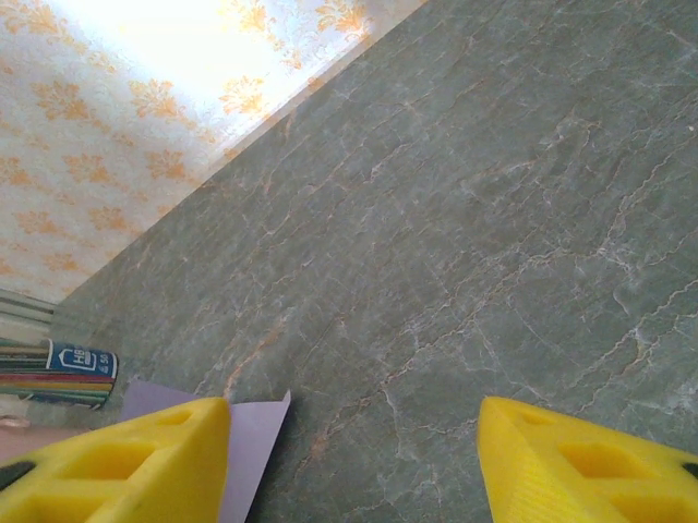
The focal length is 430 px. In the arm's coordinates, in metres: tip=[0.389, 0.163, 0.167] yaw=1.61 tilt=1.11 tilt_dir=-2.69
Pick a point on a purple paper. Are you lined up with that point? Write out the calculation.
Purple paper: at (257, 422)
Going straight down, the gripper lands at: (557, 457)
Error right in the picture ~ -0.202 m
Error up in the picture ~ 0.032 m
Picture right, in the arm's axes = (cos(yaw), sin(yaw)) = (cos(1.61), sin(1.61)) = (-0.039, 0.999)
Picture up, in the arm's axes = (-sin(yaw), cos(yaw)) = (-0.999, -0.039)
Move = error right * picture right + error up * picture up = -0.202 * (-0.039, 0.999) + 0.032 * (-0.999, -0.039) = (-0.024, -0.203) m
New position = tip + move = (0.389, 0.163) + (-0.024, -0.203) = (0.365, -0.040) m
Length of the move = sqrt((-0.024)**2 + (-0.203)**2) = 0.204 m
Lined up (within 0.02 m)? 0.204 >= 0.02, so no
